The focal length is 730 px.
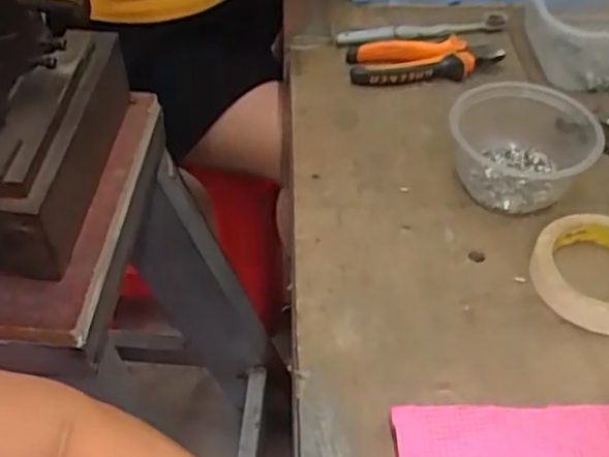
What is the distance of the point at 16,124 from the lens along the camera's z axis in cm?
56.8

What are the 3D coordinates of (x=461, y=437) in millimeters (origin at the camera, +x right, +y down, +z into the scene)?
(94, 125, 434)

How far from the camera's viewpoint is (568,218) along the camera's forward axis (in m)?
0.551

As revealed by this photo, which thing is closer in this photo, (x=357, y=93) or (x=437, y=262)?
(x=437, y=262)

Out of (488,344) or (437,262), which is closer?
(488,344)

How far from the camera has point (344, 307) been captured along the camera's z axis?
513 mm

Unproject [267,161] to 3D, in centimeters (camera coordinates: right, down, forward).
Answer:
(-4.6, -8.2, 89.0)

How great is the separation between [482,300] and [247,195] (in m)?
0.776

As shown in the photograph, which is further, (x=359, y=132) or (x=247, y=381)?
(x=247, y=381)

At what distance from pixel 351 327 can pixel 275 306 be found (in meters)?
0.898

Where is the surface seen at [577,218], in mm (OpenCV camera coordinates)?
(207, -7, 550)

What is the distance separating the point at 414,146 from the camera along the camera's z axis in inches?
25.07

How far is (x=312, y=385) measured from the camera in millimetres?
474

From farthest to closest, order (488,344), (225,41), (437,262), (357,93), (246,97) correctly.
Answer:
(225,41) > (246,97) > (357,93) > (437,262) > (488,344)

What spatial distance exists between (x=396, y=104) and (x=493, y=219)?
0.160 metres

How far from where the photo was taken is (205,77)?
1.014m

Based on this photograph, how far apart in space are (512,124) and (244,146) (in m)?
0.368

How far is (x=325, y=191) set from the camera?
0.594 metres

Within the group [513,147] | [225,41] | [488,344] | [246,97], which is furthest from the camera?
[225,41]

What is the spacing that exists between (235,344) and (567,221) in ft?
2.007

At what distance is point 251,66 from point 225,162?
197 mm

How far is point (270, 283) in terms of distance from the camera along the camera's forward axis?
137.3cm

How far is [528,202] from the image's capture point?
0.577 m
